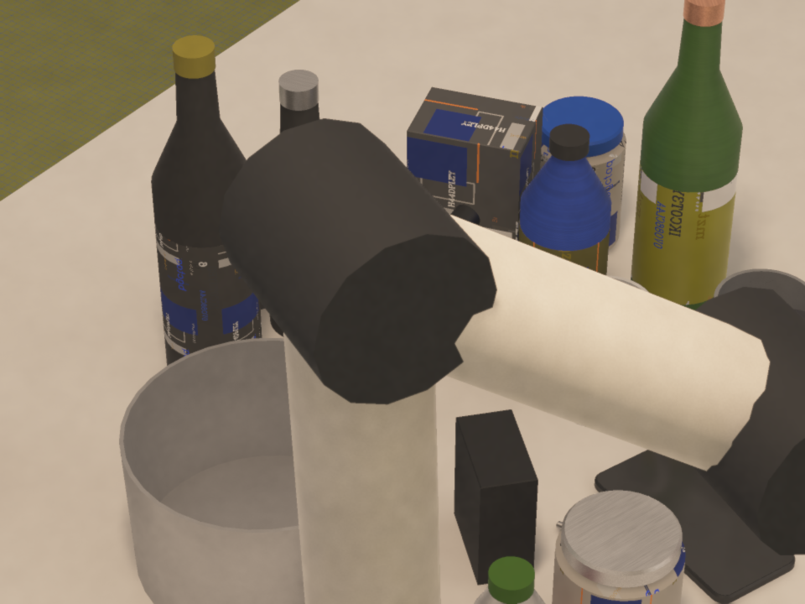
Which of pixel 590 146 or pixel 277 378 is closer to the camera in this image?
pixel 277 378

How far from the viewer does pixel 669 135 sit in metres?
1.732

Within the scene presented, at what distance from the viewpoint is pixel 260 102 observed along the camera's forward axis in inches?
83.14

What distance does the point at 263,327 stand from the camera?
1862mm

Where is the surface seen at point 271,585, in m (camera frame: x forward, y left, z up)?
(1.553, 0.089, -0.191)

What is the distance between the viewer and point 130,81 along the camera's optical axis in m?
3.759

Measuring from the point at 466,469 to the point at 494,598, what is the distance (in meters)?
0.158

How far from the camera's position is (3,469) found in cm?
173.3

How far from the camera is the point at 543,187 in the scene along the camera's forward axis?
173.2 centimetres

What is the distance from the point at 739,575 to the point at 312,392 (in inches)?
28.54

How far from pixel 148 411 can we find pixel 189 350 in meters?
0.130

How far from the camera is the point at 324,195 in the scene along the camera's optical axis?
0.939 meters

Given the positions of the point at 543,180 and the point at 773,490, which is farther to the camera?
the point at 543,180

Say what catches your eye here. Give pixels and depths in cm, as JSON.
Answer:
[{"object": "box", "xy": [494, 491], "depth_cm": 158.3}, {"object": "phone", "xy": [704, 526], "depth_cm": 167.4}]

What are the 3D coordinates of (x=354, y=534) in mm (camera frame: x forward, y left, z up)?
(1031, 22, -104)

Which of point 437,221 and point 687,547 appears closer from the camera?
point 437,221

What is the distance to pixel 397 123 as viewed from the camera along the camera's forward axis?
2086 millimetres

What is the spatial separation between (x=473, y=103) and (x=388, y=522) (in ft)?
2.710
